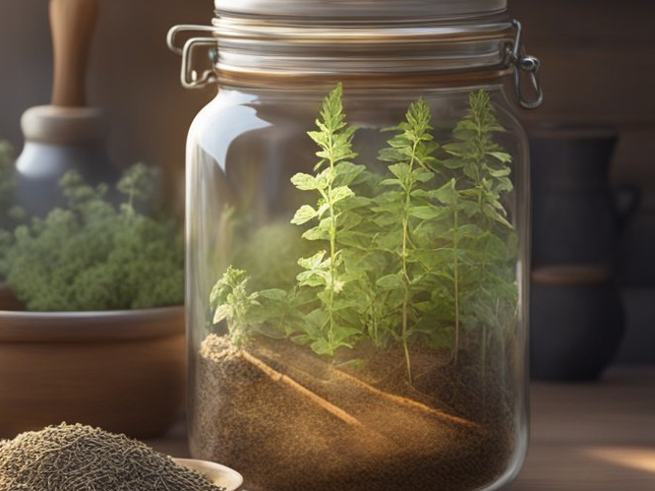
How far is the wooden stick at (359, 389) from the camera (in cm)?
138.2
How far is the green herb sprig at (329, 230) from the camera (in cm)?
138.4
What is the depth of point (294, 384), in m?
1.389
